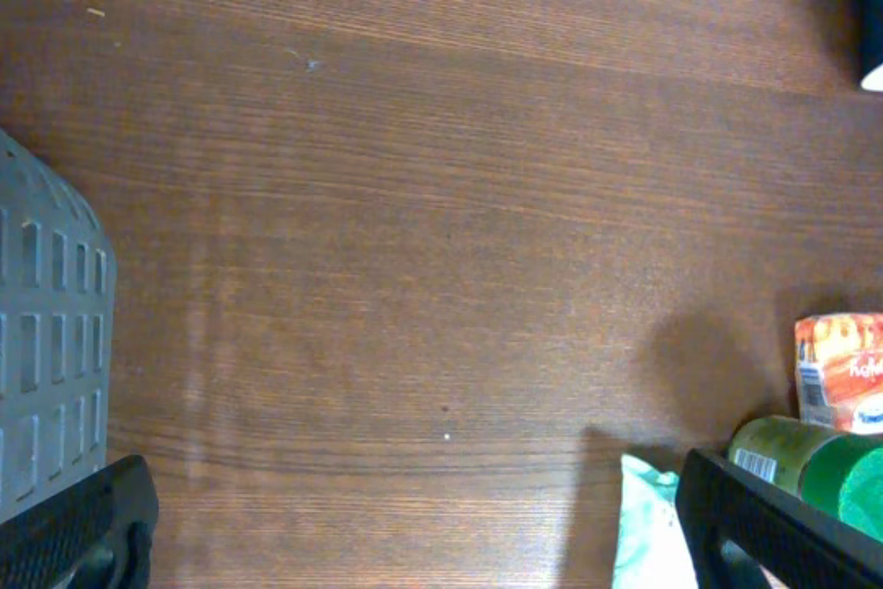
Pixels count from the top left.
Tell me the sideways distance I'd have to cover to line up with the green-lidded jar at 867,480. Say it as you would aloud. -> right: twenty-three centimetres
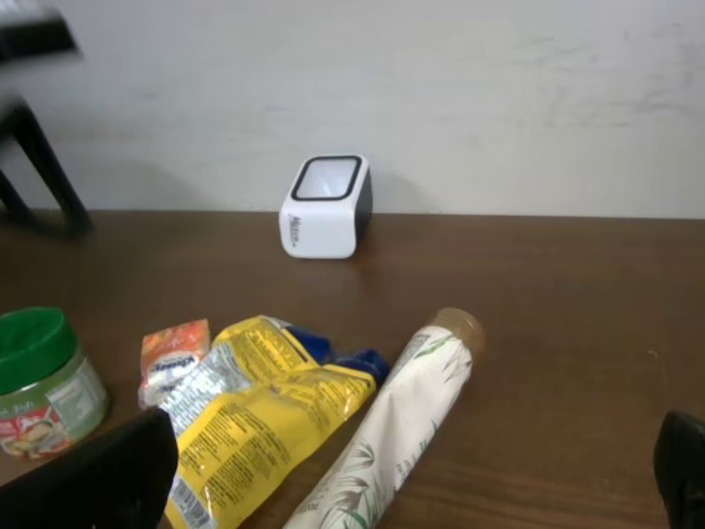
Tell me the sideways distance I'd have to cover to line up with the white tube at 345,504. Say it as you would aloud. -> left: three centimetres
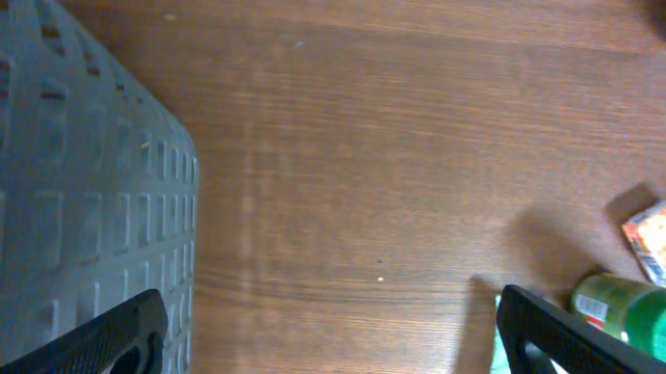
Tell me the sideways distance I'd have to cover to line up with the green lid at 646,316. Say it as you would aloud. -> right: twenty-four centimetres
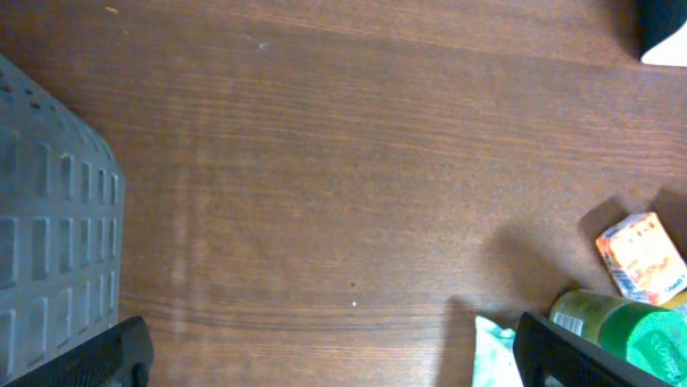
Tell me the sideways distance I'd have to cover to line up with the green lid at 648,336. Say it as you would aloud. -> right: twenty-three centimetres
